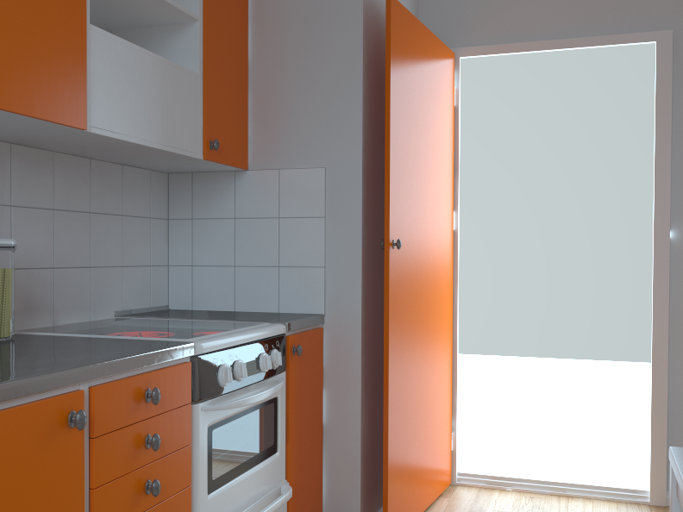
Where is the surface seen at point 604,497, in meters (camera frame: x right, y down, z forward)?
(1.17, 1.08, 3.39)

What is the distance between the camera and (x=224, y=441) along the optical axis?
210 cm

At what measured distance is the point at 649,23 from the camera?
3366 millimetres

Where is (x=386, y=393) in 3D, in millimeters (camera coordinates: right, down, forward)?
(165, 501, 2774)

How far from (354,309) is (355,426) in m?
0.43

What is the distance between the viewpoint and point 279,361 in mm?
2376

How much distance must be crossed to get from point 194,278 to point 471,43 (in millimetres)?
1713

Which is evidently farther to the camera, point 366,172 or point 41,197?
point 366,172

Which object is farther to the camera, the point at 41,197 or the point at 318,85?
the point at 318,85

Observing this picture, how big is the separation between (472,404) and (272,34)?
8.98 metres

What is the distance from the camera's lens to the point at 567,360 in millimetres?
15836

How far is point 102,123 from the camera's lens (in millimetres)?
2097

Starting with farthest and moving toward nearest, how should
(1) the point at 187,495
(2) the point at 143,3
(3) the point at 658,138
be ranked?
1. (3) the point at 658,138
2. (2) the point at 143,3
3. (1) the point at 187,495

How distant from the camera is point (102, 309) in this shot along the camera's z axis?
2.66m

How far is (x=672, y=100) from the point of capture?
3336 millimetres

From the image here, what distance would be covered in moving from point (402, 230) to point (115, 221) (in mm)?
1053

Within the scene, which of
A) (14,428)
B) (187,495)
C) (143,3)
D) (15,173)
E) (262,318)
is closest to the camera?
(14,428)

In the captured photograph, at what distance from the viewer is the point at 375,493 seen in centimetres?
302

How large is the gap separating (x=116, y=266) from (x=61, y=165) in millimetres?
450

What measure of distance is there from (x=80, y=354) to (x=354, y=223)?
4.44ft

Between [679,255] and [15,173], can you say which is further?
[679,255]

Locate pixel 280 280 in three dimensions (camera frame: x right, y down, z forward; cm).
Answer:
(-23, 9, 292)

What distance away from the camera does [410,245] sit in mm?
2999
